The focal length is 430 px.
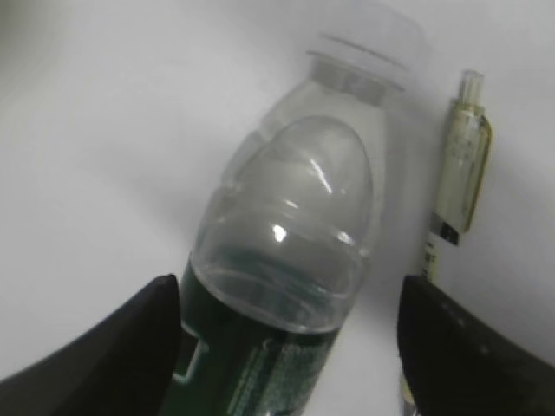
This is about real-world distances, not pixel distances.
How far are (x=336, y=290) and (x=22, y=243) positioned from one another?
0.15 m

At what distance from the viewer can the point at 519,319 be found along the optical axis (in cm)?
18.0

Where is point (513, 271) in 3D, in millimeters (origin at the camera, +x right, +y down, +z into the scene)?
(96, 33, 176)

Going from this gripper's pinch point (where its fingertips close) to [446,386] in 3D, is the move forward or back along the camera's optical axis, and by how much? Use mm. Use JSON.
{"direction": "back", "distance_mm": 30}

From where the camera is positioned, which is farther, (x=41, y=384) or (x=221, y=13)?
(x=221, y=13)

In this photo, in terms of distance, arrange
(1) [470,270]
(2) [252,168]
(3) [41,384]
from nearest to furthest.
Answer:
(3) [41,384] < (2) [252,168] < (1) [470,270]

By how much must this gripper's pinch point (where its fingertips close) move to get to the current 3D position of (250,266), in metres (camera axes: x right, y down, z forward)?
(-0.011, -0.012, 0.013)

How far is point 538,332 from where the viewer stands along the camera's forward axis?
0.18m

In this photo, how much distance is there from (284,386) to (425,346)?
0.06 metres

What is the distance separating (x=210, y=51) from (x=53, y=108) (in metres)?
0.07

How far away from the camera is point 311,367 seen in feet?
0.46

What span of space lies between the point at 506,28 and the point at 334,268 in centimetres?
10.8

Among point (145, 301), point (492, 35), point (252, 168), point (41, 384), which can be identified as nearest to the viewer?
point (41, 384)

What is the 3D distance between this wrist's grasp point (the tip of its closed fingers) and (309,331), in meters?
0.02

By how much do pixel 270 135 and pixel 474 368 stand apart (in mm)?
86

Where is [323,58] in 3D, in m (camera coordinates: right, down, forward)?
(0.018, -0.052, 0.166)

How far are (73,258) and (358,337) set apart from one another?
13.6 centimetres

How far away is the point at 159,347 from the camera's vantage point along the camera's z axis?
0.10 meters

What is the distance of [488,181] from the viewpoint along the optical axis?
0.17m

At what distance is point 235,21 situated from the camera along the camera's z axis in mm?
167

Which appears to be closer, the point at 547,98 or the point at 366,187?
the point at 366,187

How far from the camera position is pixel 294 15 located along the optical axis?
16.4 cm

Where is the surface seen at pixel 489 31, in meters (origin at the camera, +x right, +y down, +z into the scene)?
(0.078, -0.059, 0.158)

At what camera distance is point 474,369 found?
7.7 cm

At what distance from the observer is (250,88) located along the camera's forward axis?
172mm

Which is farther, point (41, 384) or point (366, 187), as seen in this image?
point (366, 187)

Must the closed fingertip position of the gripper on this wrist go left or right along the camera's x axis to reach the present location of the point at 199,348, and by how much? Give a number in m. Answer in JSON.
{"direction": "left", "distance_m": 0.029}
